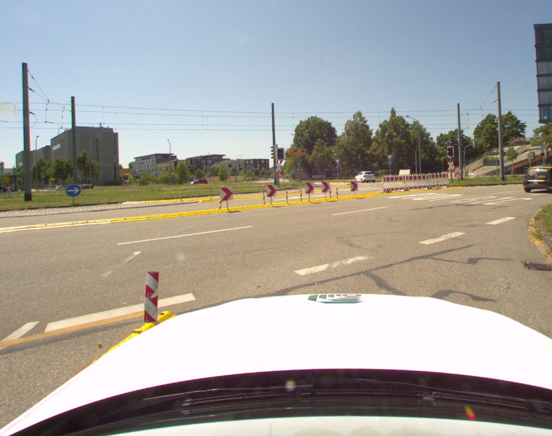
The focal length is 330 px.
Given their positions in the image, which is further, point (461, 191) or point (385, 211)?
point (461, 191)

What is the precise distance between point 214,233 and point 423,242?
16.1 feet

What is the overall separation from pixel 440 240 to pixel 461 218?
2993 mm

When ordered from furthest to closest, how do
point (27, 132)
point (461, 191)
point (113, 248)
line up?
point (27, 132), point (461, 191), point (113, 248)

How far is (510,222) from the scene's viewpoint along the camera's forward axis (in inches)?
306

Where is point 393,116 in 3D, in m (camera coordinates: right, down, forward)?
(20.41, -17.25, 52.86)

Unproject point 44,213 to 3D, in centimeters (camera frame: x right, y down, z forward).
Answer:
(-893, -29, 1487)

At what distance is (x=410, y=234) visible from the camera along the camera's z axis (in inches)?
284

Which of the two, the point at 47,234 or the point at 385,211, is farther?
the point at 385,211

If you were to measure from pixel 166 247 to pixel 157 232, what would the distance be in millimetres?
1913

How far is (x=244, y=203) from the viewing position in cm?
1592

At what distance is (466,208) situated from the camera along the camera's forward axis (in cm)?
1095

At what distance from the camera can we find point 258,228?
8.96 meters

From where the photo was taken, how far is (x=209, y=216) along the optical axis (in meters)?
11.5

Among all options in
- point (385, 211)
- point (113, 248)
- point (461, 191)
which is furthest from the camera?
point (461, 191)

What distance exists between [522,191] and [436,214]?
10.8 metres

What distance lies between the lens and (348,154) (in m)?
57.7

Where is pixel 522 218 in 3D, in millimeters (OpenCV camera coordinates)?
(6857, 75, 8259)

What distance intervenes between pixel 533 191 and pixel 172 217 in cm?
1842

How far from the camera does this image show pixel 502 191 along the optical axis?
17.4 metres

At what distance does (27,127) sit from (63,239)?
18.6m

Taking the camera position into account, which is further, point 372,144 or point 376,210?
point 372,144

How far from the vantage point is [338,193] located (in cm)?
2020
